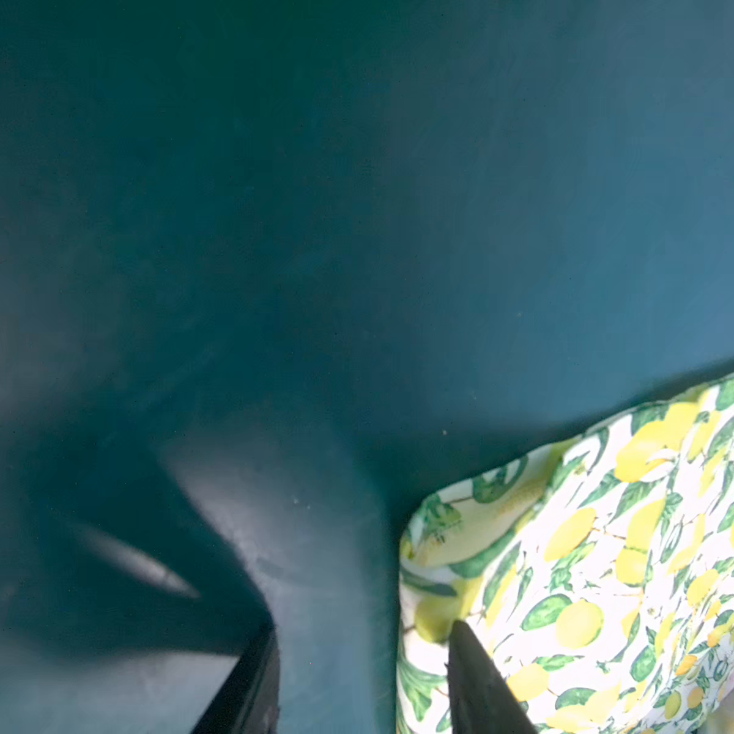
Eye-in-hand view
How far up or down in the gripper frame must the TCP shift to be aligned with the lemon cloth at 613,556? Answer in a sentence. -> The gripper's vertical error to the lemon cloth at 613,556, expressed in its own frame, is 3.5 centimetres down.
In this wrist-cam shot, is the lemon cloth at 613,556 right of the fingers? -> yes
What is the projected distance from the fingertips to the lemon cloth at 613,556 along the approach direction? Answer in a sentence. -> The forward distance from the fingertips along the approach axis to the lemon cloth at 613,556 is 4.6 centimetres.
